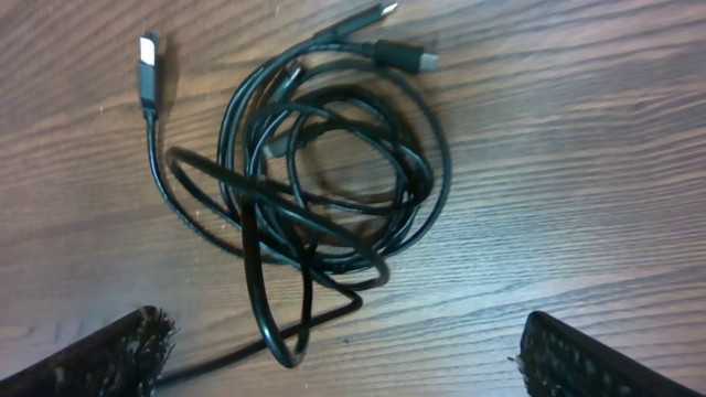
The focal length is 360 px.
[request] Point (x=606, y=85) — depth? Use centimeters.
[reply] Approximately 16.0 cm.
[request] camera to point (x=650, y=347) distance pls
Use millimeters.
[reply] 205 mm from the camera.
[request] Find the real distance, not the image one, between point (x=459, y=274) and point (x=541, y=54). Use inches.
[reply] Straight line: 4.9 in.
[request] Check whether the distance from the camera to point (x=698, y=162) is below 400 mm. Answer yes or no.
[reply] yes
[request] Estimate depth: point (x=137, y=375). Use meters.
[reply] About 0.079 m.
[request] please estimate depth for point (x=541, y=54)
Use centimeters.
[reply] The camera is 16.1 cm from point (x=541, y=54).
